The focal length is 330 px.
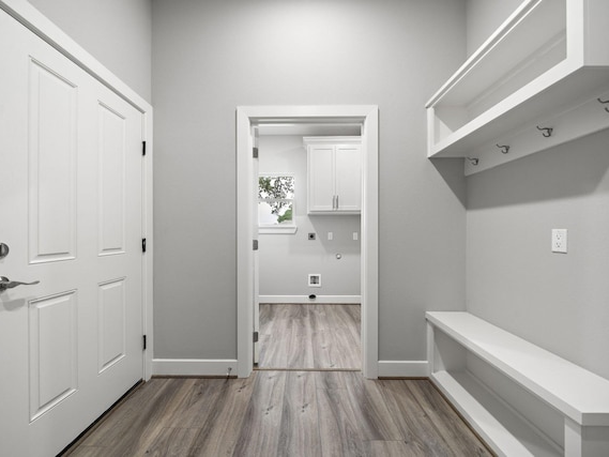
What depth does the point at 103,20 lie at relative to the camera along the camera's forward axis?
6.26ft

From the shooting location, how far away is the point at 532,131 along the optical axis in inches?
66.5

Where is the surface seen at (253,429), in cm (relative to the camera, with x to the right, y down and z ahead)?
(-28, 110, 181)

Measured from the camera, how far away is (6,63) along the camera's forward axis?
129 centimetres

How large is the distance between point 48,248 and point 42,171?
348mm

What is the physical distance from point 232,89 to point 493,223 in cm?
204

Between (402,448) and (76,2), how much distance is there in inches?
110

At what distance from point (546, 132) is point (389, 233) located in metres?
1.13

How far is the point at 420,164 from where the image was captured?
96.6 inches

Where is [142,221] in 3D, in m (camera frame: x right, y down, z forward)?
(-1.15, -0.05, 2.36)

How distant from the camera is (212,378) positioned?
2.44 m

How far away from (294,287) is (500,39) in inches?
162

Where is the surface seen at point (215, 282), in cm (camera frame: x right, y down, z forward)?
(-66, 40, 248)

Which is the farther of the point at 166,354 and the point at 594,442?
the point at 166,354

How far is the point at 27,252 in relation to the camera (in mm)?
1397

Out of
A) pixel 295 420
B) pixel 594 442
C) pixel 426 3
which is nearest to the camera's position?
pixel 594 442

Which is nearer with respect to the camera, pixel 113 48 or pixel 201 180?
pixel 113 48

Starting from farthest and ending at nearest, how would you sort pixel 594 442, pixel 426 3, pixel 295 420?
pixel 426 3, pixel 295 420, pixel 594 442

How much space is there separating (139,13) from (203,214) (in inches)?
57.2

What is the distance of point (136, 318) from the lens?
90.0 inches

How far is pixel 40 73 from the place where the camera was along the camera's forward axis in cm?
146

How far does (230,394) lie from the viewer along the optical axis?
220cm

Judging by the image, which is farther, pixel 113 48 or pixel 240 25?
pixel 240 25
